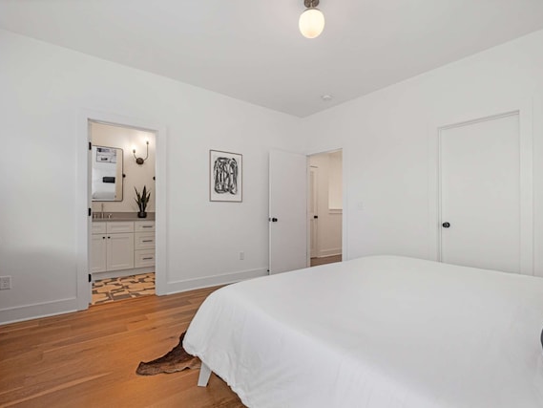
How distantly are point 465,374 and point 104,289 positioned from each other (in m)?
3.97

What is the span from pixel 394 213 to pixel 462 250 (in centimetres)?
79

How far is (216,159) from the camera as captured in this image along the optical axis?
382 cm

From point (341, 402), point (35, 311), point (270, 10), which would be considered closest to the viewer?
point (341, 402)

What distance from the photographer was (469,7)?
2.08m

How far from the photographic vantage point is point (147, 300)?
125 inches

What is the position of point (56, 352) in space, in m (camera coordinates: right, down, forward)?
(-1.49, 1.03, 2.05)

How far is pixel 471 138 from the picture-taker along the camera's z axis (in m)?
2.79

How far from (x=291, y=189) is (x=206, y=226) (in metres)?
1.46

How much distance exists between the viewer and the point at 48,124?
2752mm

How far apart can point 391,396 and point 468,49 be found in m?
3.14

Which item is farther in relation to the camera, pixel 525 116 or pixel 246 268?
pixel 246 268

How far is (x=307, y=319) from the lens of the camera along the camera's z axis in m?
1.09

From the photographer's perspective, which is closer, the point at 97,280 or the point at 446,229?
the point at 446,229

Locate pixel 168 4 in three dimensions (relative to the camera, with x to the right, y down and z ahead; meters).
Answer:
(-0.75, -1.47, 2.14)

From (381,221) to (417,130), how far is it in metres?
1.13

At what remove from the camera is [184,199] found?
355cm

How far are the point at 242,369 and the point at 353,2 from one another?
7.99ft

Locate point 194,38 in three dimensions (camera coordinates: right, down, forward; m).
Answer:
(-0.68, -1.47, 2.57)

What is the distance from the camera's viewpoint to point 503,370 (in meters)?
0.73

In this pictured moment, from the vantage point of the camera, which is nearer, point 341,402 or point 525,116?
point 341,402

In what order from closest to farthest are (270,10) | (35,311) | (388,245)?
1. (270,10)
2. (35,311)
3. (388,245)

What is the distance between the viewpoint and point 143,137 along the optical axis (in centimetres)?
500
